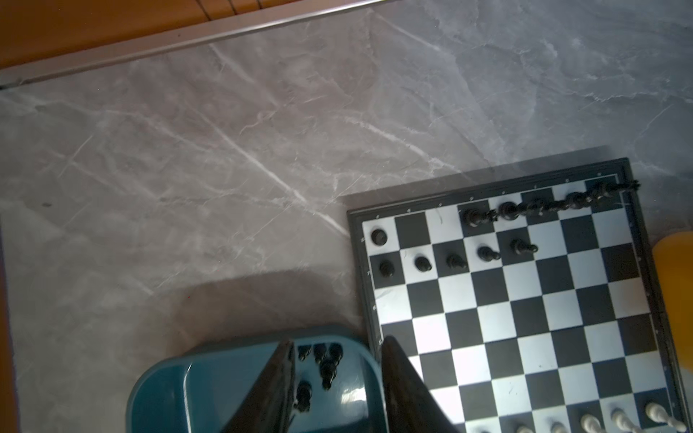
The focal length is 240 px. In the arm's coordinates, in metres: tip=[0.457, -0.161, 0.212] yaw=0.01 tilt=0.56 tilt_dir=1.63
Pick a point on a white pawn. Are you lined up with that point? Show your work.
White pawn: pixel (624, 421)
Going straight down, the gripper lands at: (341, 274)
Offset right in the picture ~ 0.287 m
Offset up in the picture ~ -0.135 m
Picture right, in the arm's axes = (cos(yaw), sin(yaw)) = (cos(0.01), sin(0.01)) = (1.000, 0.010)
Picture up, in the arm's axes = (-sin(yaw), cos(yaw)) = (-0.010, 1.000)
Move = offset right * picture right + offset up * picture up = 0.287 * (1.000, 0.010) + (-0.135) * (-0.010, 1.000) = (0.288, -0.132) m
Goal = tip + move = (0.457, -0.161) + (0.288, -0.132) = (0.745, -0.293) m
Length of the move = sqrt(0.288**2 + (-0.132)**2) = 0.317 m
Lined up (within 0.02 m)? 0.317 >= 0.02, so no
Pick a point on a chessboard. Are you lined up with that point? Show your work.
Chessboard: pixel (513, 295)
Going straight down, the gripper lands at: (341, 274)
Offset right in the picture ~ 0.188 m
Offset up in the picture ~ -0.019 m
Picture right, in the arm's axes = (cos(yaw), sin(yaw)) = (cos(0.01), sin(0.01)) = (1.000, 0.010)
Picture up, in the arm's axes = (-sin(yaw), cos(yaw)) = (-0.010, 1.000)
Move = offset right * picture right + offset up * picture up = 0.188 * (1.000, 0.010) + (-0.019) * (-0.010, 1.000) = (0.188, -0.017) m
Goal = tip + move = (0.457, -0.161) + (0.188, -0.017) = (0.645, -0.178) m
Length of the move = sqrt(0.188**2 + (-0.017)**2) = 0.189 m
Lined up (within 0.02 m)? 0.189 >= 0.02, so no
